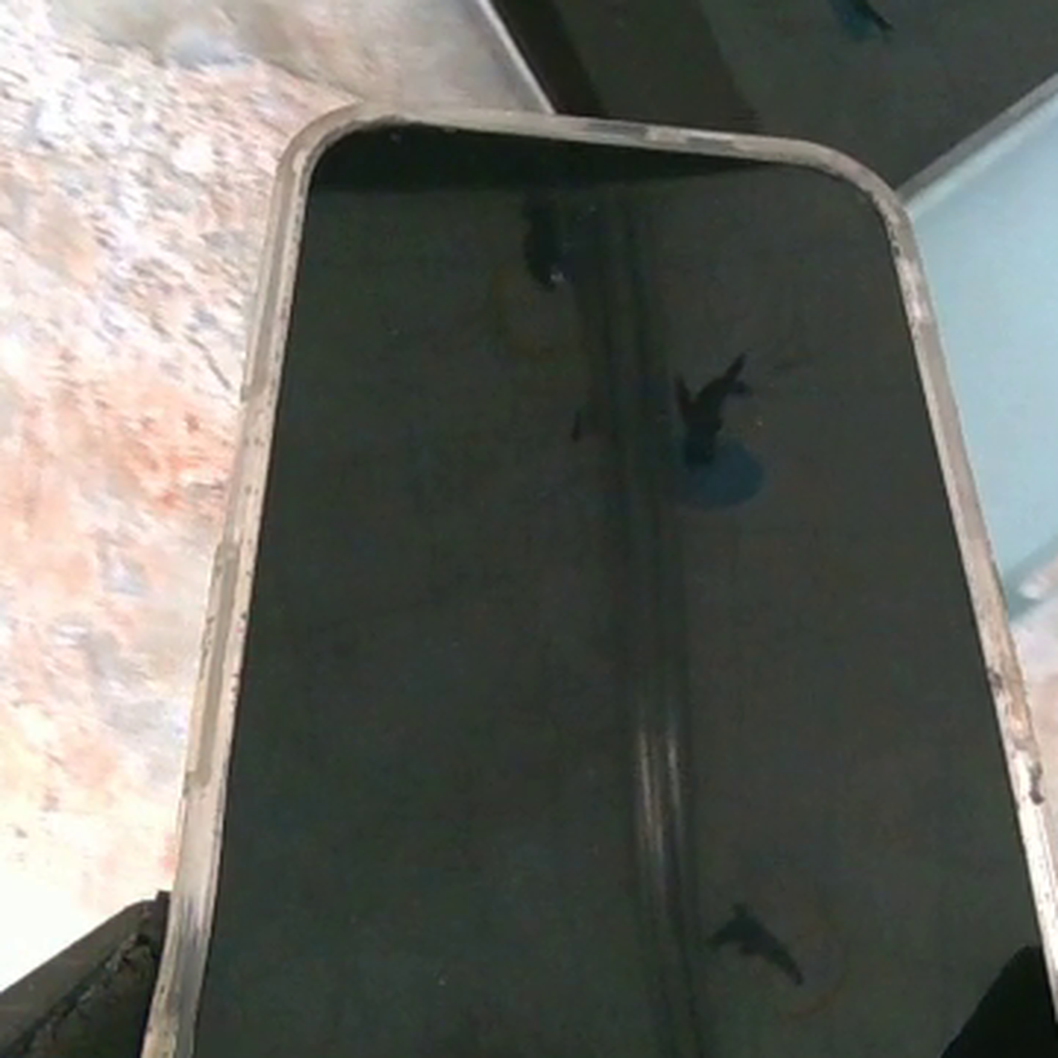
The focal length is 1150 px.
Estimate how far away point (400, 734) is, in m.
0.100
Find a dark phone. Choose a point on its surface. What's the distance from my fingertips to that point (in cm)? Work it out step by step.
Where the fingertips would meet: at (646, 963), depth: about 9.6 cm
Dark phone: at (622, 819), depth: about 10.2 cm
Ahead = object depth - fingertip depth = 10.2 - 9.6 = 0.6 cm
Right of the fingertips: about -0.2 cm
Down from the fingertips: about -1.1 cm
Distance = sqrt(ahead^2 + right^2 + down^2) = sqrt(0.6^2 + (-0.2)^2 + (-1.1)^2) = 1.3 cm
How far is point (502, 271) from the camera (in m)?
0.112
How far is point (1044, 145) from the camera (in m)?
0.189
